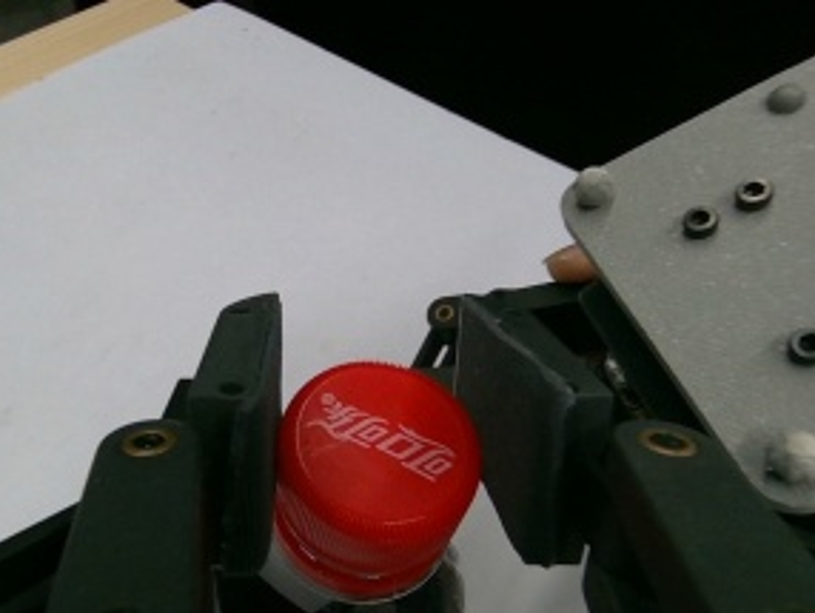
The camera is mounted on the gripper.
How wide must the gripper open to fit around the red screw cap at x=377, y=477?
3.2 centimetres.
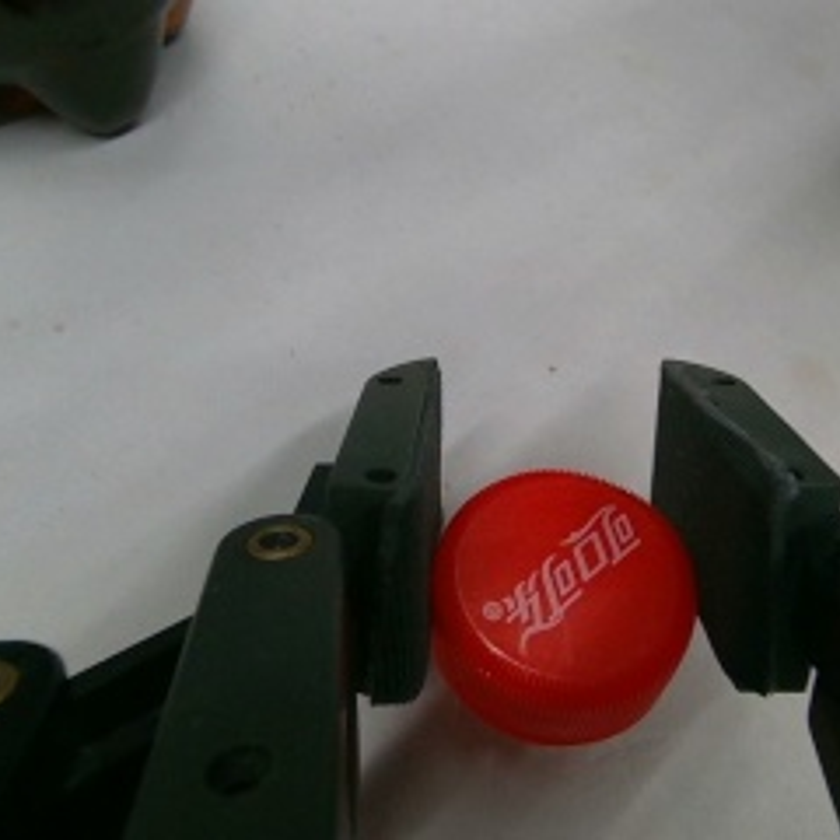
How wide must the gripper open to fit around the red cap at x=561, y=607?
2.9 centimetres.
